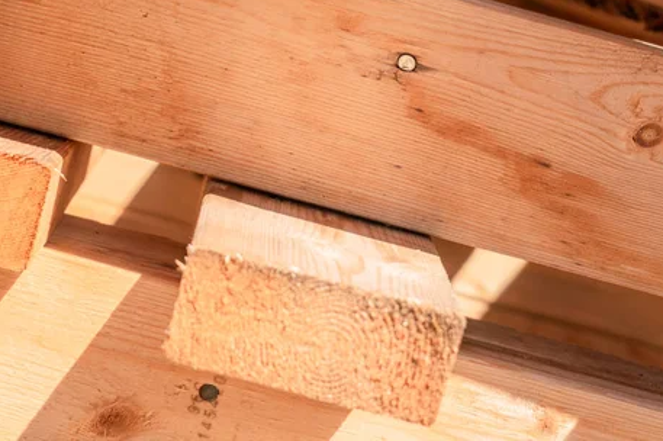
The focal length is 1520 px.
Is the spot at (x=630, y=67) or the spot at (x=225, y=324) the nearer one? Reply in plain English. Comparing how far the spot at (x=630, y=67) and the spot at (x=225, y=324) are from the camera, the nearer is the spot at (x=225, y=324).
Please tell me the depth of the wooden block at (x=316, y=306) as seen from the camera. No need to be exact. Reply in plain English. The wooden block at (x=316, y=306) sits 467mm from the camera.
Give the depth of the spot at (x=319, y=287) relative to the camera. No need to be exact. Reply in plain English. From the viewpoint of this photo, the spot at (x=319, y=287) is 466mm away.
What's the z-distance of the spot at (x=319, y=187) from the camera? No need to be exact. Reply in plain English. The spot at (x=319, y=187) has a depth from the camera of 550mm.
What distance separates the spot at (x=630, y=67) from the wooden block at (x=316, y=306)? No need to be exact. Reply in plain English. The distance of the spot at (x=630, y=67) from the wooden block at (x=316, y=306) is about 157mm.
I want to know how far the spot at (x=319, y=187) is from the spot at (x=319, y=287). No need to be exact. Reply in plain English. The real-world distance between the spot at (x=319, y=187) and the spot at (x=319, y=287) is approximately 89mm.
